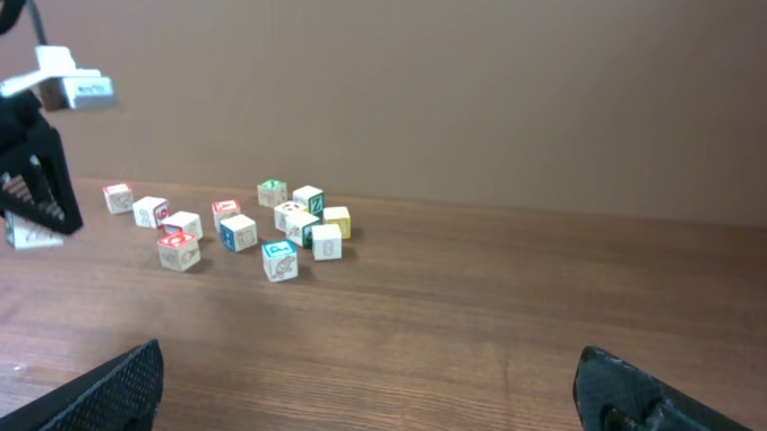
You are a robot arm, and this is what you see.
Input: Suppose a grasp at the current spot misses the bee cube near x=324, y=232. Seen from the camera, which side of the bee cube near x=324, y=232 did the empty grasp land on, left or right?
(1) left
(2) right
Output: (2)
Input: If the left side of the image is trimmed away right up to the gripper, is the bee cube near x=324, y=232 removed?
(1) no
(2) yes
Output: (2)
